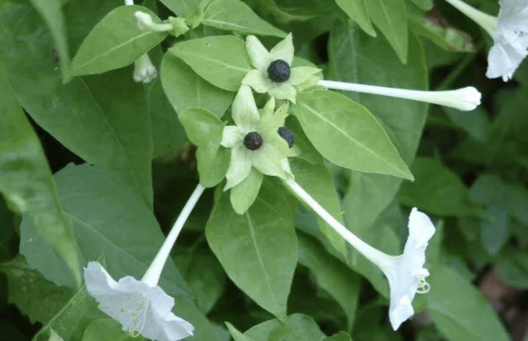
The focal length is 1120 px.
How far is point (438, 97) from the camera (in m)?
0.334
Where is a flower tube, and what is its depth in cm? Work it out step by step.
Location: (422, 96)
Edges: (317, 83), (478, 100)
Apparent span = √((478 − 317)² + (100 − 83)²) = 162 px
Actual span ≈ 4.8 cm
Distance from the camera = focal length × actual span / apparent span = 1120 × 4.8 / 162 = 33.2 cm
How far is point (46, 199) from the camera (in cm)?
25.7
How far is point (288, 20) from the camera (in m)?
0.369
